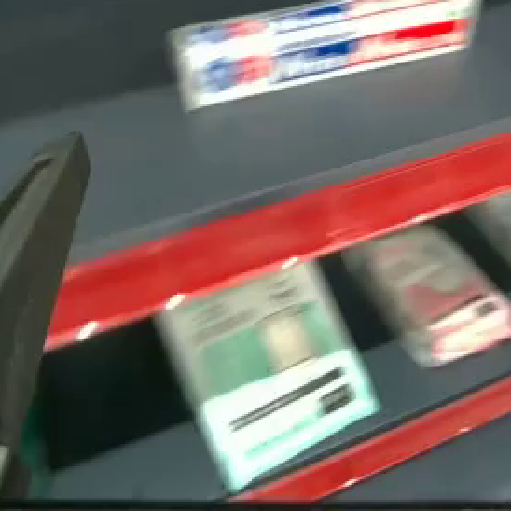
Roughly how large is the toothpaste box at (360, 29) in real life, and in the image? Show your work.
Actual size: about 20.4 cm
Edge pixels: (177, 70), (478, 4)
Size in the image = sqrt((478 - 177)^2 + (70 - 4)^2) = 308 px
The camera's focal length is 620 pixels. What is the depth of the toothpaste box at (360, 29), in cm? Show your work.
Depth = focal length * actual size / size in the image = 620 * 20.4 / 308 = 41.1 cm
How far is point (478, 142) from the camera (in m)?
0.358
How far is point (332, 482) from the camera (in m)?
0.653
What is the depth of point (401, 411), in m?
0.688
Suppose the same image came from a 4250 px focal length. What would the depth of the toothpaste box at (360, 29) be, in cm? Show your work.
Depth = focal length * actual size / size in the image = 4250 * 20.4 / 308 = 281.5 cm
